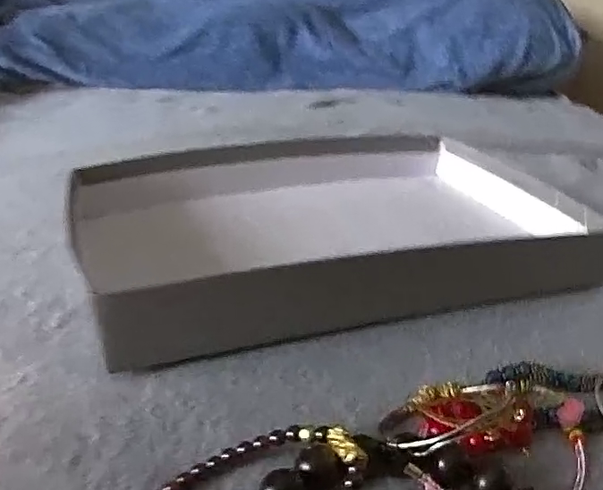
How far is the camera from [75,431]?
17.7 cm

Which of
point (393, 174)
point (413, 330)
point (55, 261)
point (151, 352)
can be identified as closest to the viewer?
point (151, 352)

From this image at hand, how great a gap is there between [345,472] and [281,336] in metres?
0.080

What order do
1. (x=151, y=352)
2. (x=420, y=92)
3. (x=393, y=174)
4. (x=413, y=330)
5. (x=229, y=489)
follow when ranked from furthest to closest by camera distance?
(x=420, y=92), (x=393, y=174), (x=413, y=330), (x=151, y=352), (x=229, y=489)

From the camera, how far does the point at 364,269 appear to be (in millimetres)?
227

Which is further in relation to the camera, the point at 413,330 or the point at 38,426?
the point at 413,330

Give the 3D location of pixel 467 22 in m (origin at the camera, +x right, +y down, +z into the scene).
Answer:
(0.334, -0.474, 1.043)

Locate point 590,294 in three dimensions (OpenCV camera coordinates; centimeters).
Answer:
(17.0, 2.1, 29.4)

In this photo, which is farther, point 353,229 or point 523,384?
point 353,229

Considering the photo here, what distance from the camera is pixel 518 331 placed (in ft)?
0.819

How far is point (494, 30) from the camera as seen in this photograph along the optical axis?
1.028 meters

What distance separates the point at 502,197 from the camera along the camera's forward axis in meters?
0.395

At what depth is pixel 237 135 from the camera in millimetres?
577

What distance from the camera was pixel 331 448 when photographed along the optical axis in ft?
0.532

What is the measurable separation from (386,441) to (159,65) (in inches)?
38.28

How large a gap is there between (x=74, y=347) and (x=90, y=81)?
884 mm

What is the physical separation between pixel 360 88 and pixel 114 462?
97.4 cm

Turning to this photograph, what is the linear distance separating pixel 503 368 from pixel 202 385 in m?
0.119

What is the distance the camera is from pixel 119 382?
0.203m

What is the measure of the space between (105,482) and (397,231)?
24.2cm

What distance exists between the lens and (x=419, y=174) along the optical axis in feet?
1.473

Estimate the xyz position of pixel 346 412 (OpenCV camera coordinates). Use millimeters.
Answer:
(17, 60, 192)

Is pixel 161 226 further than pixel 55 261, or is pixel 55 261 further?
pixel 161 226
